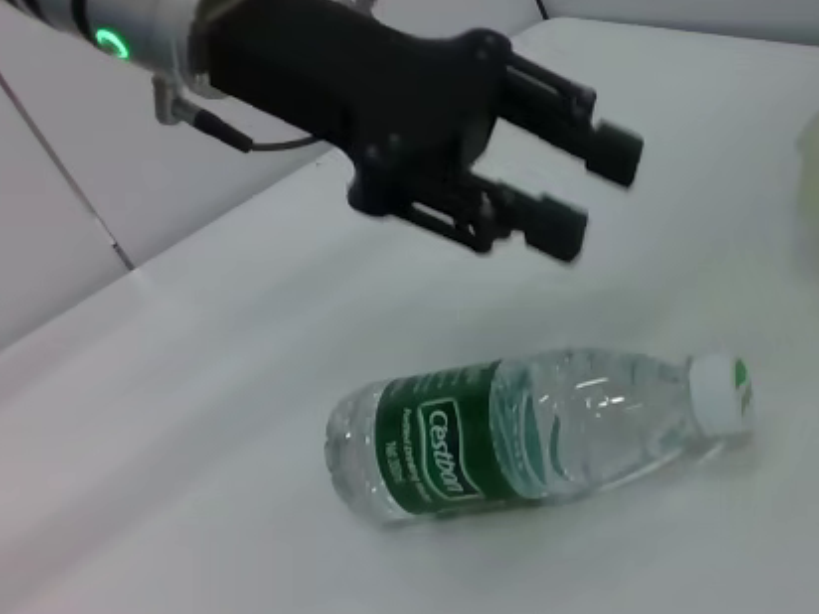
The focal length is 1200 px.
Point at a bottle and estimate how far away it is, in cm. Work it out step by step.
Location: (555, 426)
Edge pixels: (329, 466), (750, 389)
Apparent span = sqrt((750 - 329)**2 + (466 - 389)**2) = 428 px
Physical span ~ 17.7 cm
Distance = focal length * physical span / apparent span = 1200 * 17.7 / 428 = 49.6 cm
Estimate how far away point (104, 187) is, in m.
0.890
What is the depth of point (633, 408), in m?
0.469
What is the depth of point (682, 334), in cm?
57.0
